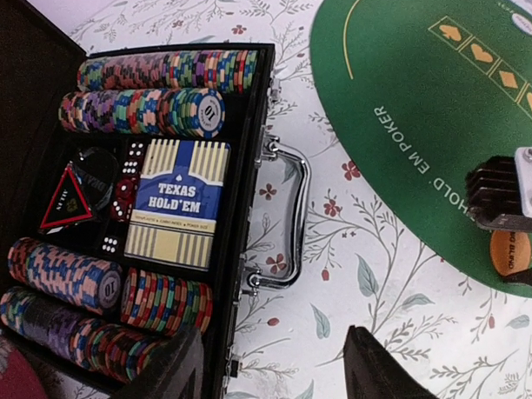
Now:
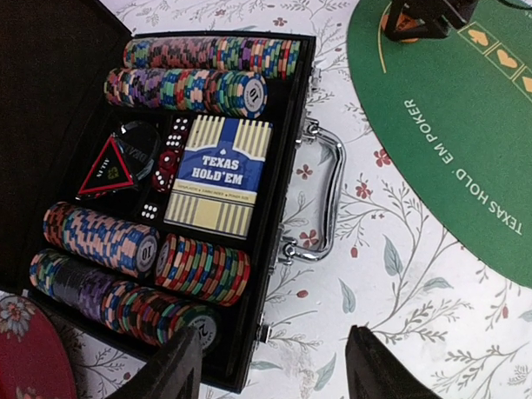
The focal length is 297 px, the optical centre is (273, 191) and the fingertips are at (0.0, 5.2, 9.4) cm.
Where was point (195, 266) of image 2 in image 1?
[156, 303]
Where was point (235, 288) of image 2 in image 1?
[198, 324]
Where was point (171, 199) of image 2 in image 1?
[130, 231]
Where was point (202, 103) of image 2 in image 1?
[155, 126]
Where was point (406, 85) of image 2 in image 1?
[375, 91]
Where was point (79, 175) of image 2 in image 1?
[40, 208]
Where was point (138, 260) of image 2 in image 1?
[101, 297]
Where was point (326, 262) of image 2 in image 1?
[296, 288]
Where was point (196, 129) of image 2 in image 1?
[151, 154]
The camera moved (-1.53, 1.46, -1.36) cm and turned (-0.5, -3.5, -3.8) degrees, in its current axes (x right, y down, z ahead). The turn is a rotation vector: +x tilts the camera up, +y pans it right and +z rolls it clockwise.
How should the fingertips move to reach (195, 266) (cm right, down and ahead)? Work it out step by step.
Match in image 1: (156, 303)
Lens distortion: too large to triangulate
Depth by eye: about 18.2 cm
Right of the camera: about -5.0 cm
Down from the camera: about 4.8 cm
Offset = (right, down, depth) - fingertips = (-5.0, 4.8, 18.2) - (0.0, 5.2, 9.4) = (-5.0, -0.4, 8.8) cm
Would the fingertips close on that exact spot? no
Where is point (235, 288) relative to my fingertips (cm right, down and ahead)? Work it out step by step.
Match in image 1: (198, 324)
Lens distortion: too large to triangulate
Depth by eye: about 17.5 cm
Right of the camera: about -2.3 cm
Down from the camera: about 5.9 cm
Offset = (right, down, depth) - fingertips = (-2.3, 5.9, 17.5) - (0.0, 5.2, 9.4) = (-2.3, 0.7, 8.1) cm
Would the fingertips close on that exact spot? no
